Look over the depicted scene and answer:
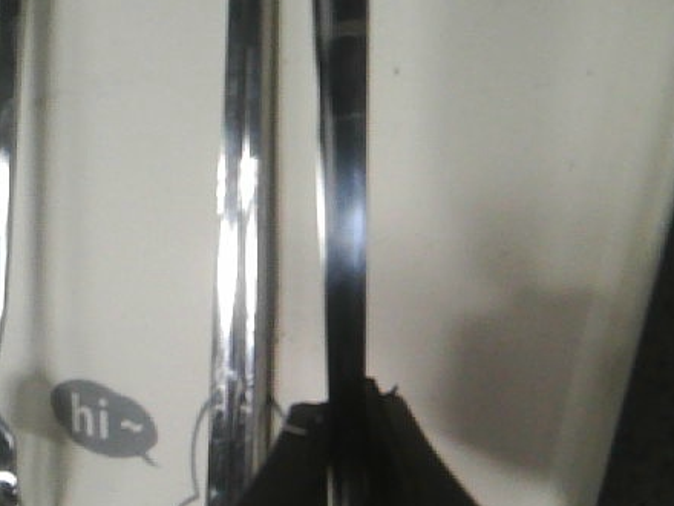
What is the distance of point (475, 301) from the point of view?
0.145 metres

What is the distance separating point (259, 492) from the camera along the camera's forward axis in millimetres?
85

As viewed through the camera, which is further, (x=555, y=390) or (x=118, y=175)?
(x=118, y=175)

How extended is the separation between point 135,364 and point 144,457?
23 millimetres

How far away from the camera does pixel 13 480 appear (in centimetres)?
18.5

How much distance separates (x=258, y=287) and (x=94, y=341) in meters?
0.049

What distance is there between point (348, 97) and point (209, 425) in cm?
9.0

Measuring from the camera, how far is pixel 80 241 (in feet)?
0.594

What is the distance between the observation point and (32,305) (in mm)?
190

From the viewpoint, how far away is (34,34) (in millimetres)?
177

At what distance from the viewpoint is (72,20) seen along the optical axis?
0.565ft

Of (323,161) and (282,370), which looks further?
(282,370)

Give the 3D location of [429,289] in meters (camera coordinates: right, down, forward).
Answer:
(0.018, 0.007, 0.148)

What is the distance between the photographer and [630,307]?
0.132 m

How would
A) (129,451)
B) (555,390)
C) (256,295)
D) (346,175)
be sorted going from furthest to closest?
(129,451) > (256,295) > (555,390) > (346,175)

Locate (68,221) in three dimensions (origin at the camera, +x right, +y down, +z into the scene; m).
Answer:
(-0.064, -0.008, 0.182)

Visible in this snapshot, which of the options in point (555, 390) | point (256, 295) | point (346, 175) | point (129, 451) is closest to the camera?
point (346, 175)

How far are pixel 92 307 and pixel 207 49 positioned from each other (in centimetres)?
6.8

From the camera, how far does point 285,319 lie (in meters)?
0.163

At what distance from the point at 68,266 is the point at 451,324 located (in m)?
0.095

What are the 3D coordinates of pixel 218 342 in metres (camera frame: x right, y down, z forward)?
(-0.027, 0.020, 0.169)

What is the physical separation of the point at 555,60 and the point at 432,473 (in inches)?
3.10

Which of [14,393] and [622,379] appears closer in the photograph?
[622,379]
